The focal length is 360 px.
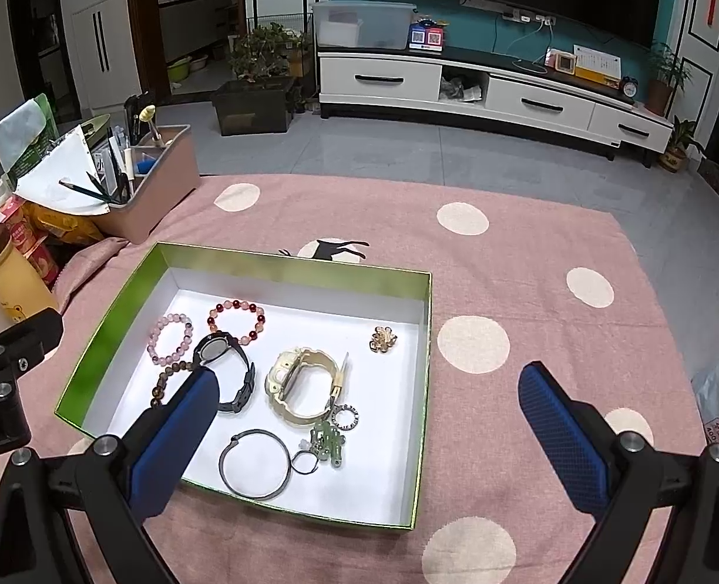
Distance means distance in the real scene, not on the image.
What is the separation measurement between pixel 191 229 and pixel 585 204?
1.513 metres

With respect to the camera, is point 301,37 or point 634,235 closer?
point 634,235

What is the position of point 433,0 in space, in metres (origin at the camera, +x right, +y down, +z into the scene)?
(0.382, -1.523, 1.414)

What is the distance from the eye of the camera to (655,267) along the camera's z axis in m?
1.061

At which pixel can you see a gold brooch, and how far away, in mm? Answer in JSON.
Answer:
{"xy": [383, 338], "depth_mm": 340}

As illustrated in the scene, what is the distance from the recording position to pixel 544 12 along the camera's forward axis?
1.276 m

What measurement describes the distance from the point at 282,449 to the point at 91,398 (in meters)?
0.177

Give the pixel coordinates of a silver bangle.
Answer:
[254, 465]

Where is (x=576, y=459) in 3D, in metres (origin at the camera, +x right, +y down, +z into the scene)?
(0.051, 0.041, 0.068)

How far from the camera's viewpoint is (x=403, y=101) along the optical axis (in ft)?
5.280

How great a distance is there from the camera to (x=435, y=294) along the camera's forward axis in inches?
15.10

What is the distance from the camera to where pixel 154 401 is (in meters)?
0.282

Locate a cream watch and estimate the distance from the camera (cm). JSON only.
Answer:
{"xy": [301, 382], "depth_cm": 31.3}

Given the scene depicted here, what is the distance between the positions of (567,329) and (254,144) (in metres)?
1.609

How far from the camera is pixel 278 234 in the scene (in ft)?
1.478

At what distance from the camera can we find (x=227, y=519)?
22.9cm

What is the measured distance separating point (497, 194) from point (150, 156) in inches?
21.23

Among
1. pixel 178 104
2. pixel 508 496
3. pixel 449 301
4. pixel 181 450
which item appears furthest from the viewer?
pixel 178 104

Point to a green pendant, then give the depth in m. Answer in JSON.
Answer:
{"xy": [328, 441], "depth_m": 0.265}

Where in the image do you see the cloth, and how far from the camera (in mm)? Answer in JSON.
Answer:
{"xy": [494, 265], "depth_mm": 415}

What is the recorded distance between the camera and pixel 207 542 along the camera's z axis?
21.3 cm

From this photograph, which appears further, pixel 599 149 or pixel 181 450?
pixel 599 149
